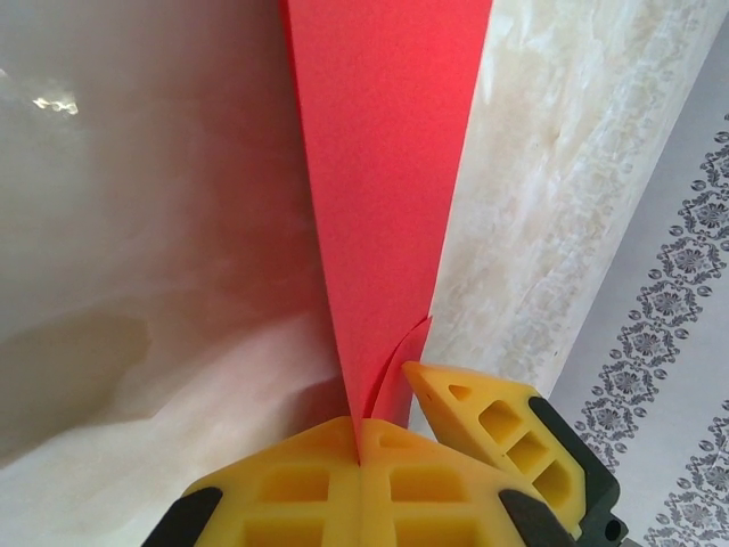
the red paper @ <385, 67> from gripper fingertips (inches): 3.1
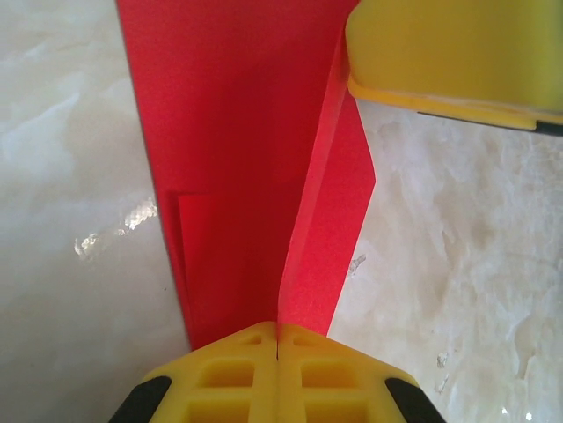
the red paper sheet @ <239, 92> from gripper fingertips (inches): 3.0
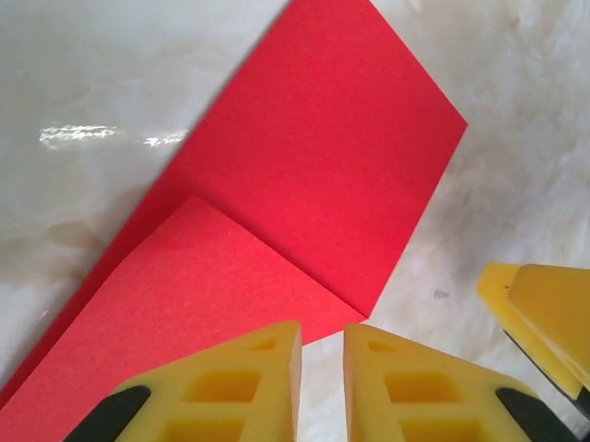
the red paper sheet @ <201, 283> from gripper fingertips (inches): 2.4
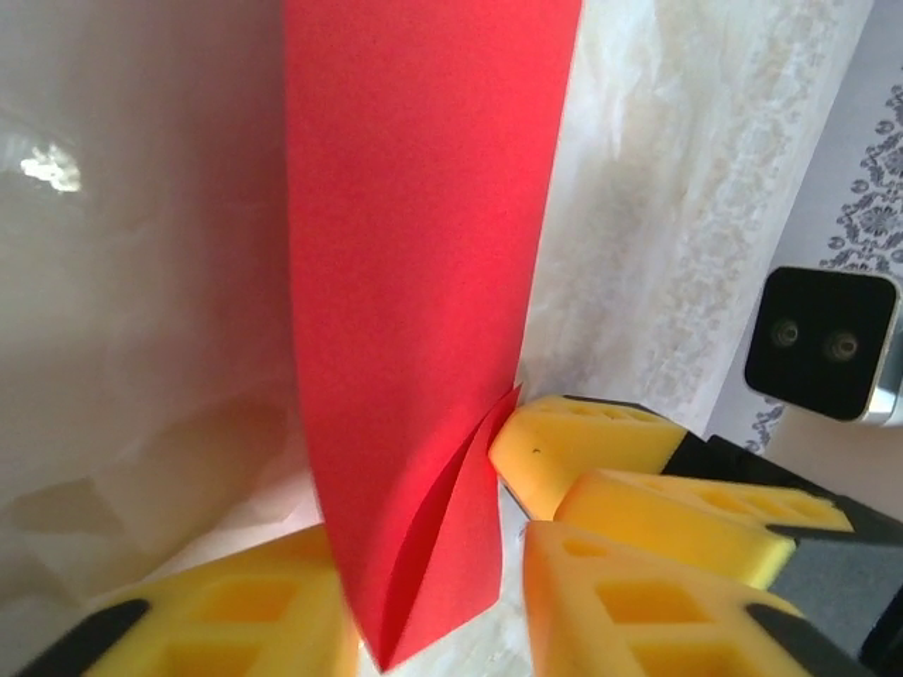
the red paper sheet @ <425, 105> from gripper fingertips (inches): 2.8
